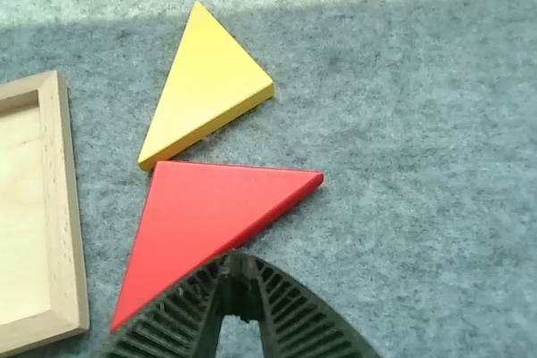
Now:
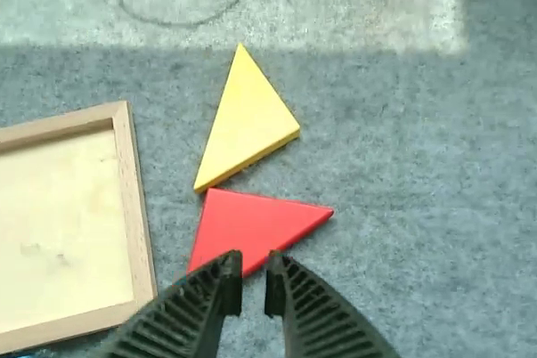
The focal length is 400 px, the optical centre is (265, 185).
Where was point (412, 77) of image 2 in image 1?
[408, 22]
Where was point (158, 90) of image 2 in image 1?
[100, 61]
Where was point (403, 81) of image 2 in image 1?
[397, 27]
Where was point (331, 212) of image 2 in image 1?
[320, 177]
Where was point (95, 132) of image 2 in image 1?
[18, 111]
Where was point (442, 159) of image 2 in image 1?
[457, 108]
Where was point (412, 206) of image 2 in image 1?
[427, 164]
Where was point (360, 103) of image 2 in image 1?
[347, 54]
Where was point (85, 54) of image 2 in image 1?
[17, 32]
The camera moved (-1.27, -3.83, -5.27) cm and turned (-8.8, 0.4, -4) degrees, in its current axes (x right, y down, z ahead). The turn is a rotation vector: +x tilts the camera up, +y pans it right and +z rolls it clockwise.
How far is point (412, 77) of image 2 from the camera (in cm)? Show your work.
In image 1: (408, 22)
Lens distortion: small
With the camera's turn undone = (408, 22) rotated by (8.8, -0.4, 4) degrees = (430, -43)
Parallax in y = -43 - 77 = -120 px
Pixels from centre = -43 - 185 = -228 px
Depth = (focal length · move down - pixels from centre · move ahead) / parallax = (400 · (-3.83) - (-228) · (-5.27)) / (-120) = (-1532 - 1201.56) / (-120) = -2733.56 / (-120) = 22.8 cm
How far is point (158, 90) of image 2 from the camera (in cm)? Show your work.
In image 1: (100, 61)
Lens distortion: small
With the camera's turn undone = (100, 61) rotated by (8.8, -0.4, 4) degrees = (98, -23)
Parallax in y = -23 - 90 = -113 px
Pixels from centre = -23 - 185 = -208 px
Depth = (focal length · move down - pixels from centre · move ahead) / parallax = (400 · (-3.83) - (-208) · (-5.27)) / (-113) = (-1532 - 1096.16) / (-113) = -2628.16 / (-113) = 23.3 cm
